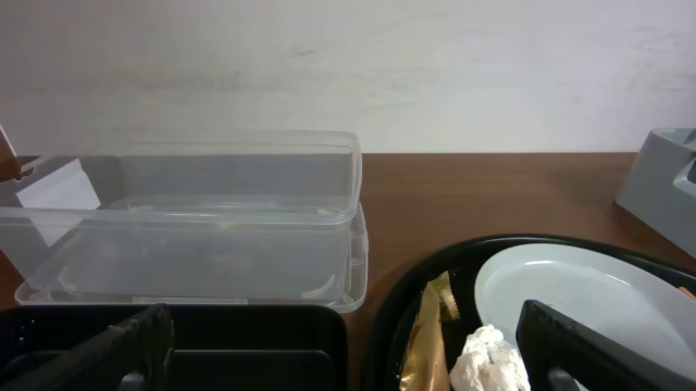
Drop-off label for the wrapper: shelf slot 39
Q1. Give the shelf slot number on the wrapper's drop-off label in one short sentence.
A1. The wrapper's drop-off label says shelf slot 39.

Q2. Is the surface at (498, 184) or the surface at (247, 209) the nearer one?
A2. The surface at (247, 209), it seems.

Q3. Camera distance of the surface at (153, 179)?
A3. Looks like 0.459 m.

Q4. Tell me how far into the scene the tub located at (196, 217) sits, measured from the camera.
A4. I'd say 0.262 m.

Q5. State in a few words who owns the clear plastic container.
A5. Can't tell from the photo.

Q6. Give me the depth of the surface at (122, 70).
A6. It's about 0.556 m away.

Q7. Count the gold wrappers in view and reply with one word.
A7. One

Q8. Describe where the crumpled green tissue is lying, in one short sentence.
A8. The crumpled tissue is white, not green, and it lies beside the gold wrapper.

